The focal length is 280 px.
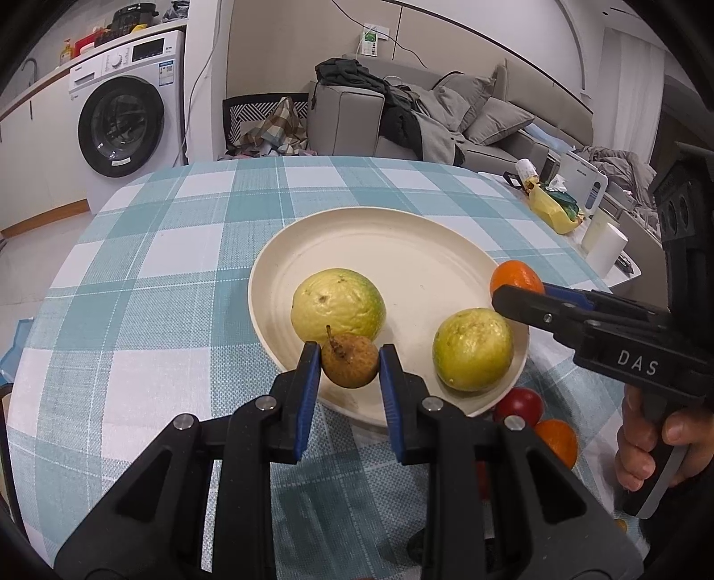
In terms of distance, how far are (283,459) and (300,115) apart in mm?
1781

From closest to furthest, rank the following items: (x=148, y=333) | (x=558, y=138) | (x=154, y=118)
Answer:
(x=148, y=333), (x=154, y=118), (x=558, y=138)

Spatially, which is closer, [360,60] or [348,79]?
[348,79]

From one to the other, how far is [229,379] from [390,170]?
39.0 cm

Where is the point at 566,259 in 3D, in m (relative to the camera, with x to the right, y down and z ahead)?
(0.316, -0.031, 0.307)

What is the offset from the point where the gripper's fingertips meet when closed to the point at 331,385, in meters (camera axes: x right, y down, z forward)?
(-0.009, 0.021, 0.008)

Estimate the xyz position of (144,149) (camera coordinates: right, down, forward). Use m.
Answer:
(-0.875, -0.562, 0.830)

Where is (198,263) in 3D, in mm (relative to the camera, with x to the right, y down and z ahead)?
(-125, -14, 205)

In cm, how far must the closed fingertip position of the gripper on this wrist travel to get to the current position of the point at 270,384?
5.1

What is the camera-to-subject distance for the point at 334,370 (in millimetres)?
111

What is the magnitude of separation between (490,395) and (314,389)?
0.330ft

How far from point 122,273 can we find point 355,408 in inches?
8.73

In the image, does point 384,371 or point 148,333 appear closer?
point 384,371

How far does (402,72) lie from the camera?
4.440 feet

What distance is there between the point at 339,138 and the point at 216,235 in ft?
2.994

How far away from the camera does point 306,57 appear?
124.0 cm

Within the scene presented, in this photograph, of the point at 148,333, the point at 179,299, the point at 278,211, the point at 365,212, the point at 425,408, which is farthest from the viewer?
the point at 278,211

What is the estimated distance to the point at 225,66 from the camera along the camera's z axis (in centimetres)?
105.8

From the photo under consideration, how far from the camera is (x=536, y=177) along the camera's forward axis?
2.257ft

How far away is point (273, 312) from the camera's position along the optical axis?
0.167 m

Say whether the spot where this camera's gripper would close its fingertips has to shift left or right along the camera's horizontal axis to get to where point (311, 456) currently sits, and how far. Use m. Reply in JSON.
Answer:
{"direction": "left", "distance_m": 0.019}

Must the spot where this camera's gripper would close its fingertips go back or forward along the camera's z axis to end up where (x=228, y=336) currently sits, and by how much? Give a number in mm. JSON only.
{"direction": "forward", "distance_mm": 30}

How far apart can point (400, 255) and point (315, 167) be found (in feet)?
0.760

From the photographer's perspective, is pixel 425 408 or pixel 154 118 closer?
pixel 425 408

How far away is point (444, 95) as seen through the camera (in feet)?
3.812

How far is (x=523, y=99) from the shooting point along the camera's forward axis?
1.588 m

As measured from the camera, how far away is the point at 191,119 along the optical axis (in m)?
0.906
